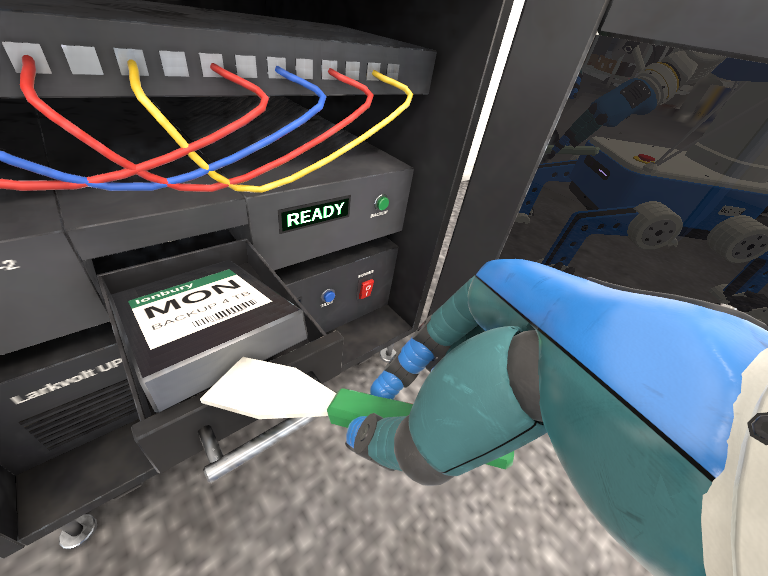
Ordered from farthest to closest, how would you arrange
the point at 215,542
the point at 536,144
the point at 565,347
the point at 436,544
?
the point at 436,544 > the point at 215,542 > the point at 536,144 > the point at 565,347

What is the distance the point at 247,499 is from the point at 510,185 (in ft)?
1.706

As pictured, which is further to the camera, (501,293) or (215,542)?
(215,542)

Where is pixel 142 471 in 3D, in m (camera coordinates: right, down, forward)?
(-0.265, 0.201, 0.367)

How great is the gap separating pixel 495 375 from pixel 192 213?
320 millimetres

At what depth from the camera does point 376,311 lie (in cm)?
60.9

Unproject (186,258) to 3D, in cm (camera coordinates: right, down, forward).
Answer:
(-19.3, -2.9, 32.8)

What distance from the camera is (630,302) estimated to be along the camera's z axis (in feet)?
0.218

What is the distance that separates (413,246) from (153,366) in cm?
38.8

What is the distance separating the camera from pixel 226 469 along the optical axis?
194 mm

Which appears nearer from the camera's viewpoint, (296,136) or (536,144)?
(536,144)

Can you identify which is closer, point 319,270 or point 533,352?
point 533,352

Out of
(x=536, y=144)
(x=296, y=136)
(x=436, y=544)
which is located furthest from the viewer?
(x=296, y=136)

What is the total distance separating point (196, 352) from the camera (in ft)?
0.658

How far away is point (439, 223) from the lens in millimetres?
461

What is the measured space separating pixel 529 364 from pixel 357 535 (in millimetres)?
472

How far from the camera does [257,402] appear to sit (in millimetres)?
183

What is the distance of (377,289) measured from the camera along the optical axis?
0.577 m

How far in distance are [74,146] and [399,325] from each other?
0.484 meters

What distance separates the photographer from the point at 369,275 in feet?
1.768

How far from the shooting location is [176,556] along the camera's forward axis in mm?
394

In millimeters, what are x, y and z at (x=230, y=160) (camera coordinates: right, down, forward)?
(-121, -100, 263)

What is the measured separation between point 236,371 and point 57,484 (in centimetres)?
32.4
